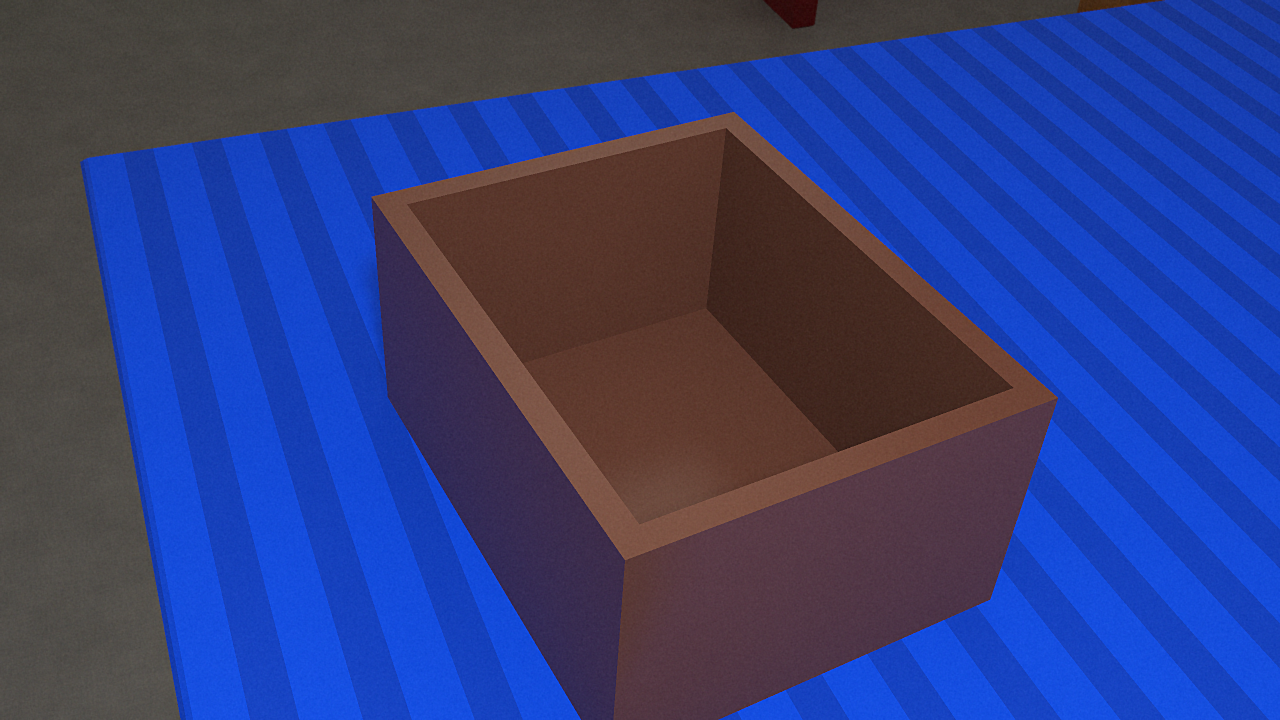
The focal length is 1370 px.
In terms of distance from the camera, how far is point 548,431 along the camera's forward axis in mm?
207

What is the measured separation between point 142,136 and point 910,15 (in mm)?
1253

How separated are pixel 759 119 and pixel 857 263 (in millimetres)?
140

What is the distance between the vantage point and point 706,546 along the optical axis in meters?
0.196

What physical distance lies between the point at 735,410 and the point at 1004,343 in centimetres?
7.0

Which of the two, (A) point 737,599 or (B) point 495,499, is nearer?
(A) point 737,599

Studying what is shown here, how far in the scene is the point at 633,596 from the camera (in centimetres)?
19.4

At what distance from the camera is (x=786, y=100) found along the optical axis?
39.1cm

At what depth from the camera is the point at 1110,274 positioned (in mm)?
334

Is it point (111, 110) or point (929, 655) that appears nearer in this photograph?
point (929, 655)

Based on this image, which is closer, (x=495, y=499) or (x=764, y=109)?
(x=495, y=499)

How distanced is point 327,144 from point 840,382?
164 mm

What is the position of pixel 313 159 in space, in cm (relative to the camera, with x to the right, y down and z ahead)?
(-8.4, -5.2, 35.3)

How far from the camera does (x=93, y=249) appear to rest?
168.3 cm

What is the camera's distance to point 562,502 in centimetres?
20.5

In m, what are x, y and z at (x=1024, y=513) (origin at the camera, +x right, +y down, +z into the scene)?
(0.076, 0.030, 0.269)

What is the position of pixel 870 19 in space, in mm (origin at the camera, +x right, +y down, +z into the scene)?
(387, -572, 2298)

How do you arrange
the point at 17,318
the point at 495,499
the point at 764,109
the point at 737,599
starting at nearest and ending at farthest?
the point at 737,599, the point at 495,499, the point at 764,109, the point at 17,318

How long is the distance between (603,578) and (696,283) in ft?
0.384

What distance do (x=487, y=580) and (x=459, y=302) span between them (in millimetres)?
53

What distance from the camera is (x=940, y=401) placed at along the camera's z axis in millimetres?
240

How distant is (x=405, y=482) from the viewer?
266mm

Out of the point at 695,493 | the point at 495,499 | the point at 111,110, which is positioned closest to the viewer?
the point at 495,499
